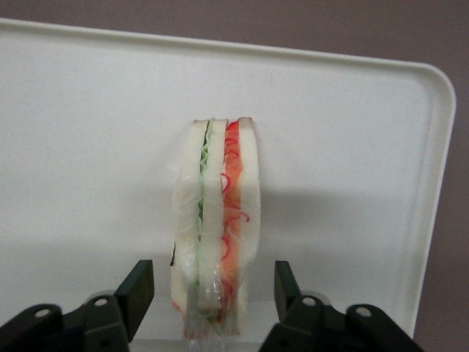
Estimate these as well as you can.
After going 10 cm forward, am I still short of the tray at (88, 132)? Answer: No
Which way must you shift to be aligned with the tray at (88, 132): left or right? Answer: Left
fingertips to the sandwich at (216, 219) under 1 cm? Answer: No
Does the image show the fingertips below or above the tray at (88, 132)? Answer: Below
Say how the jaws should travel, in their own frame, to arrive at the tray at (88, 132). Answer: Left 10.1 cm / up 7.9 cm / forward 6.8 cm
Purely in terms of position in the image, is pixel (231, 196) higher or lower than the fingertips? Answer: Higher
